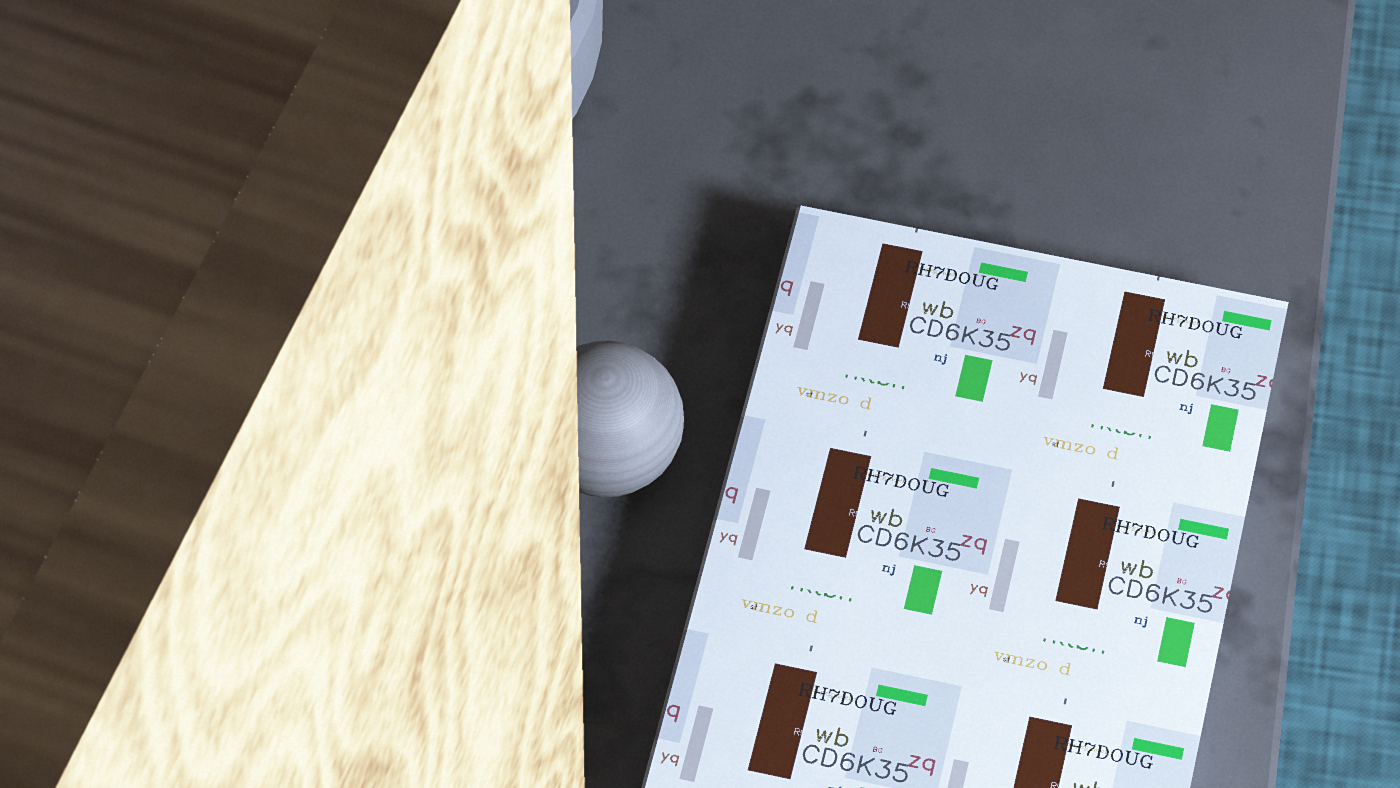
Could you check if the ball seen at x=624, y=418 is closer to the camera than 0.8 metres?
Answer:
No.
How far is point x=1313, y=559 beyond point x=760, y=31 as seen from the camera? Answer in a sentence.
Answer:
Relative to the camera, point x=1313, y=559 is deeper than point x=760, y=31 by 0.74 metres.
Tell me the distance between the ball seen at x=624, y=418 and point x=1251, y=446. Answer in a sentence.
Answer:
Between the ball seen at x=624, y=418 and point x=1251, y=446, the distance is 0.16 metres.
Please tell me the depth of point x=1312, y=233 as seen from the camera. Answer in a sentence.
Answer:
From the lens, point x=1312, y=233 is about 1.33 metres away.
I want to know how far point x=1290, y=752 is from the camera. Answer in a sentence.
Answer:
The estimated depth of point x=1290, y=752 from the camera is 2.05 metres.
